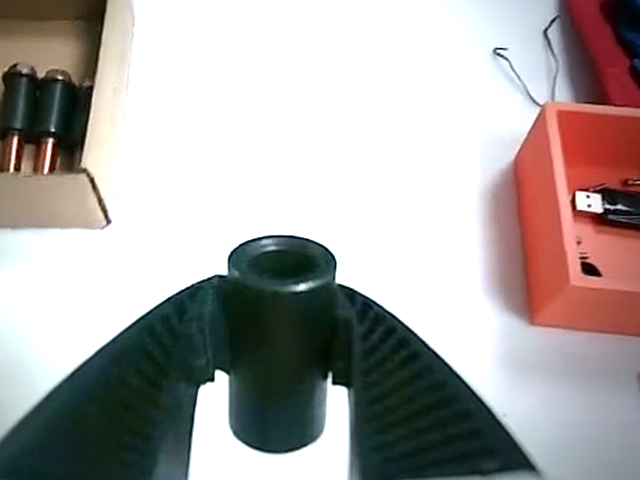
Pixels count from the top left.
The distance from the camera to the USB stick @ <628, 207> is 35.4 cm.
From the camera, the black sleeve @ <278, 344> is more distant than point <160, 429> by 3.0 cm.
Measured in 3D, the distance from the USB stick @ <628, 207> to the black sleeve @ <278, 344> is 28.7 cm.
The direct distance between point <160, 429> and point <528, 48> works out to 38.4 cm.
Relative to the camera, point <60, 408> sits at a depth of 9.6 cm.
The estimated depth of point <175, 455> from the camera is 9.9 cm.
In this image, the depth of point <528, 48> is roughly 41.6 cm.
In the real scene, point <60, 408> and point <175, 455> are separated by 1.7 cm, point to point.
